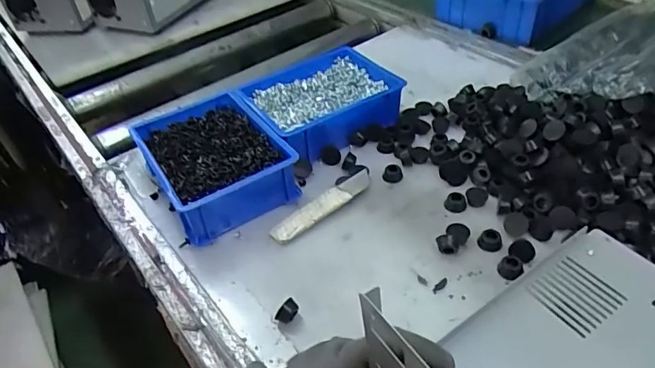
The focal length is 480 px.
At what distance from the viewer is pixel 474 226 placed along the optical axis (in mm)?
515

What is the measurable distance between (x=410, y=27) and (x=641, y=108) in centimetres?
46.2

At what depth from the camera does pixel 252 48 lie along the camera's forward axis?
3.059ft

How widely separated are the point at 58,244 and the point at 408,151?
111.1 cm

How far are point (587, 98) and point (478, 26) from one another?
35.0 cm

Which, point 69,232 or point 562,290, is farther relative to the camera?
point 69,232

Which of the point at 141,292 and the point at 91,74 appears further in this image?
the point at 141,292

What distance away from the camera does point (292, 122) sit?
24.19 inches

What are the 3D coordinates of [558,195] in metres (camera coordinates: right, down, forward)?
(0.249, 0.013, 0.512)

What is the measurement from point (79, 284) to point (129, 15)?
86.8cm

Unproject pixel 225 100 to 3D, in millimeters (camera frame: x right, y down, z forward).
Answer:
(-140, -114, 650)

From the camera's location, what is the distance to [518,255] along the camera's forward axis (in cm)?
47.5

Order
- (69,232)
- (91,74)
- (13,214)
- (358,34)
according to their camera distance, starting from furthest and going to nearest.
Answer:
(69,232) → (13,214) → (358,34) → (91,74)

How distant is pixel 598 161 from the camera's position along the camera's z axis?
523 millimetres

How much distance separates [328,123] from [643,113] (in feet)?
1.223

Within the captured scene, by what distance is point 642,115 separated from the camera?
0.561m

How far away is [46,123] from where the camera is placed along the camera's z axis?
0.731 meters

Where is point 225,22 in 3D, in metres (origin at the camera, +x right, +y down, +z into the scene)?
(-0.212, -0.334, 0.986)

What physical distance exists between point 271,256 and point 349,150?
0.184 m

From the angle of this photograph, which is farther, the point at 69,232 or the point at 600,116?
the point at 69,232

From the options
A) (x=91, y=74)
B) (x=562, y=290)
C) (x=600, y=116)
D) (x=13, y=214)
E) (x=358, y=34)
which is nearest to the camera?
(x=562, y=290)

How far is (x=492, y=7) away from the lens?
0.822m

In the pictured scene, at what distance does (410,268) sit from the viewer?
49.2 centimetres
